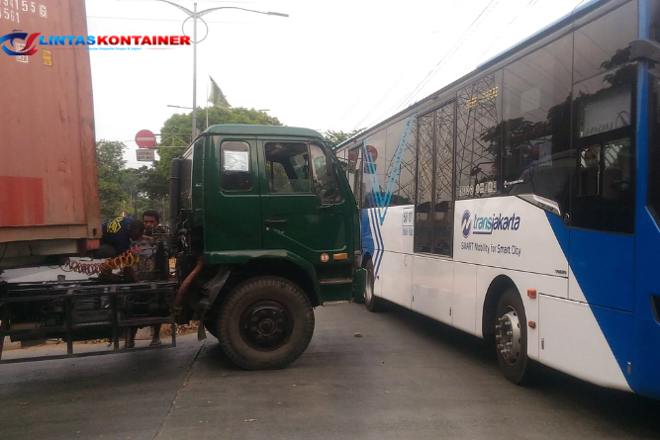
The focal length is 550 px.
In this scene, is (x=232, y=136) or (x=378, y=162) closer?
(x=232, y=136)

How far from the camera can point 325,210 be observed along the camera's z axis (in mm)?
6712

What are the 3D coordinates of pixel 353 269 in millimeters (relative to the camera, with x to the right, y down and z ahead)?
(296, 617, 6915)

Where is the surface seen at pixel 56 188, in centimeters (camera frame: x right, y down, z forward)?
(-257, -30, 522)

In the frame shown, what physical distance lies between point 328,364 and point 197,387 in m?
1.66

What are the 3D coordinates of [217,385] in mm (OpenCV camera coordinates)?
(-1215, 1779, 5957)

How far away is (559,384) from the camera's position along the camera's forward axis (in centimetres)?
588

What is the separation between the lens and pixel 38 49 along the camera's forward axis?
5.02m

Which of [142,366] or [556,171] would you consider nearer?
[556,171]

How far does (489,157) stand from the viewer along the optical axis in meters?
6.30

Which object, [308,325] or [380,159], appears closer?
[308,325]

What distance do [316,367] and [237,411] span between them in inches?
67.8

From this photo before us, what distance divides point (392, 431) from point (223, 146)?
365cm

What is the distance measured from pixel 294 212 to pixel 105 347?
3.08 m

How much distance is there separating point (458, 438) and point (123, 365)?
14.6ft

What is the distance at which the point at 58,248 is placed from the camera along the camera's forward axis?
5.44 metres

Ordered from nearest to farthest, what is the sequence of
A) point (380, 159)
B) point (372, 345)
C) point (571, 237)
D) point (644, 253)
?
point (644, 253)
point (571, 237)
point (372, 345)
point (380, 159)

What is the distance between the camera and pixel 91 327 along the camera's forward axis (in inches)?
235

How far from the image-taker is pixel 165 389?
5838mm

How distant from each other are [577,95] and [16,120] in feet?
16.2

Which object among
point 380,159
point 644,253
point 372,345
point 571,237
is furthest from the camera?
point 380,159

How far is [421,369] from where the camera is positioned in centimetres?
651

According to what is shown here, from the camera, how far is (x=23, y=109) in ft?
16.3
